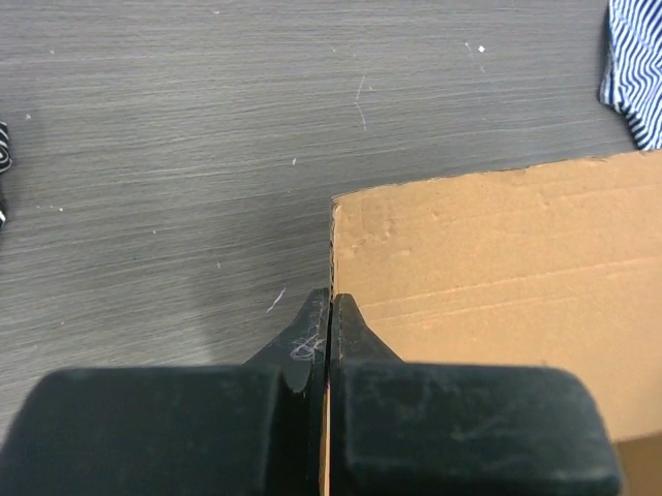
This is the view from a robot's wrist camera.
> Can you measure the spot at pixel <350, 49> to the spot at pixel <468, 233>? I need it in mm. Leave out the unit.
286
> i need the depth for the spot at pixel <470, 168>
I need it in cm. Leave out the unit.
42.5
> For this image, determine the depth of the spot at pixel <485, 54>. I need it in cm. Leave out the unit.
44.8
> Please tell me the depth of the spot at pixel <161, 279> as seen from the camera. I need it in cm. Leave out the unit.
31.5
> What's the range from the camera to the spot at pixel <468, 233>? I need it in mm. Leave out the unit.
177
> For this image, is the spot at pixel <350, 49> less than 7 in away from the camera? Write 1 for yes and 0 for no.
0
